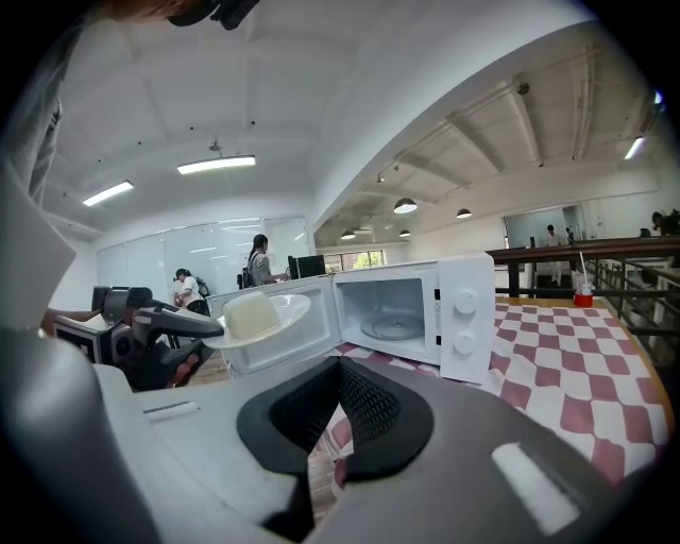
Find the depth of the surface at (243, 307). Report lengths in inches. 6.9
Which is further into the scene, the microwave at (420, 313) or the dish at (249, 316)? microwave
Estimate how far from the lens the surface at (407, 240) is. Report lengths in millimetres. 5709
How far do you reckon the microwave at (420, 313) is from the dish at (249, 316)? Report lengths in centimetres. 57.0
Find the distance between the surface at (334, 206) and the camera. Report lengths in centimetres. 273.5
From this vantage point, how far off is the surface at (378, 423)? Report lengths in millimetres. 64
